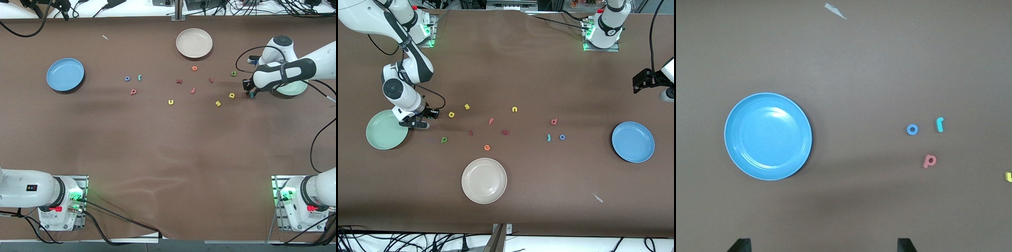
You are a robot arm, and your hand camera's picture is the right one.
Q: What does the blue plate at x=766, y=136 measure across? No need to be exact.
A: Close to 20 centimeters.
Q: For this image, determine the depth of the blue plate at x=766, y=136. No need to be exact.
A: About 57 centimeters.
